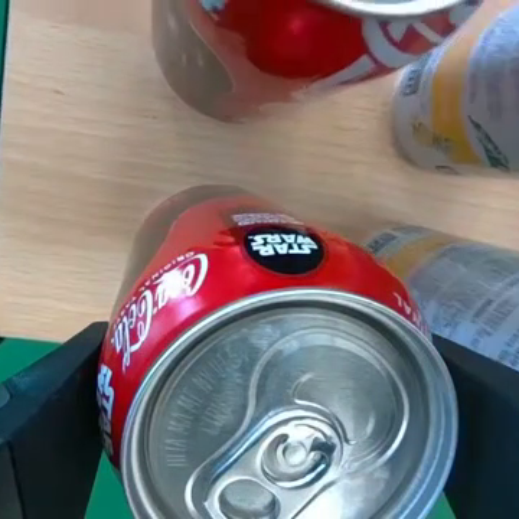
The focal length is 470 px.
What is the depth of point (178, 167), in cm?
18.7
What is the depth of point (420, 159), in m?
0.186
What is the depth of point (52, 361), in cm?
8.3
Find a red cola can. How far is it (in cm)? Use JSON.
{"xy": [278, 389], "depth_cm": 7.3}
